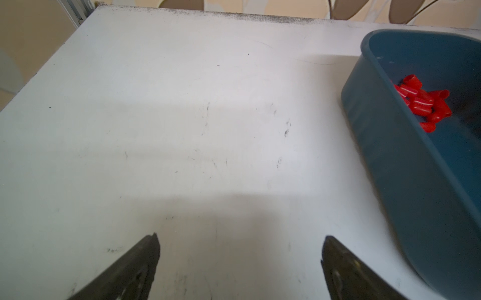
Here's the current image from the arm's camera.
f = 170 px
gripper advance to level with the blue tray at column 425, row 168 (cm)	3.3
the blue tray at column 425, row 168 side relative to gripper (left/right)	right
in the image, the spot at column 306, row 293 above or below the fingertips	below
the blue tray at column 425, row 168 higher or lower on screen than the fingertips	higher
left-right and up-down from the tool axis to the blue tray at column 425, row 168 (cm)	right: 12.5 and up: 2.7
